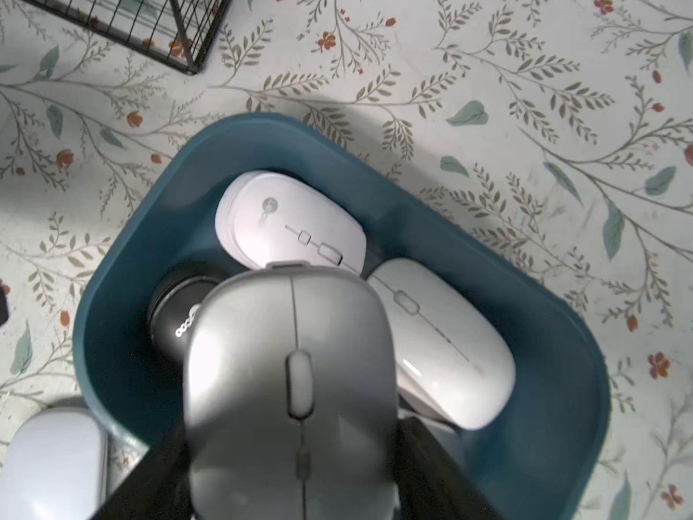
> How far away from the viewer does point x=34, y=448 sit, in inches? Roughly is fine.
7 inches
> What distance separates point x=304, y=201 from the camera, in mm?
196 millimetres
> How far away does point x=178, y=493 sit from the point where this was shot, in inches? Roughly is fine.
3 inches
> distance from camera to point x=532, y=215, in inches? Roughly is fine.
10 inches
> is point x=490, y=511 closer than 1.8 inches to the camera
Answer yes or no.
No
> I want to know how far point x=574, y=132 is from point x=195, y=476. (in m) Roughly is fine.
0.31 metres
